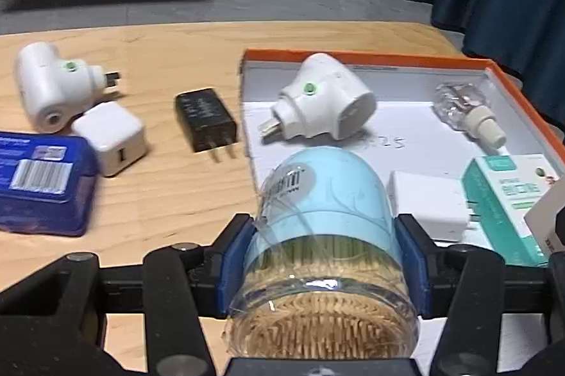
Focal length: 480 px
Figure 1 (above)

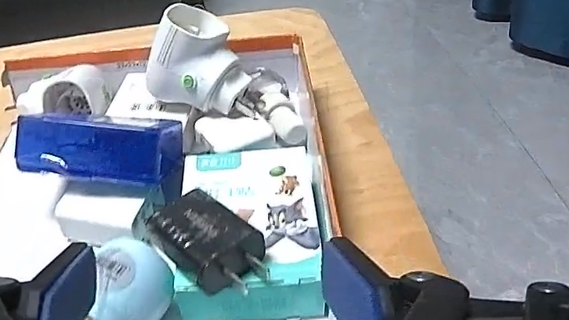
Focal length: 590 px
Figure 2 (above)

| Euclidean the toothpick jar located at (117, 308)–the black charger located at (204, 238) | 1.9 inches |
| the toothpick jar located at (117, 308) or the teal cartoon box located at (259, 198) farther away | the teal cartoon box |
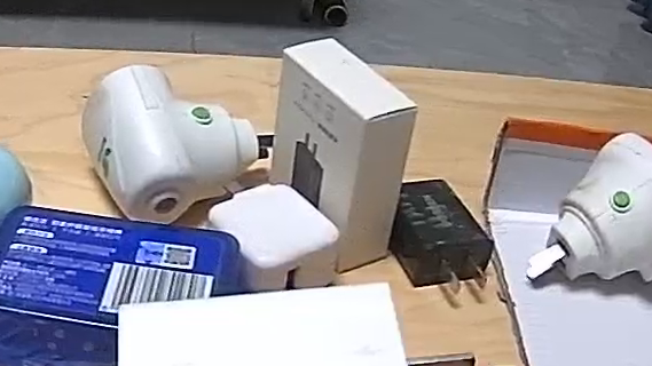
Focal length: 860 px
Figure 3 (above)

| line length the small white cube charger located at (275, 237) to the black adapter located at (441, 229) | 2.8 inches |
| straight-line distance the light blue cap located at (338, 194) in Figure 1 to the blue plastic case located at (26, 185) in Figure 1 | 7.8 inches |
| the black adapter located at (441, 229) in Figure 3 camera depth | 13.3 inches |
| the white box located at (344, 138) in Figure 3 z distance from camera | 12.1 inches |
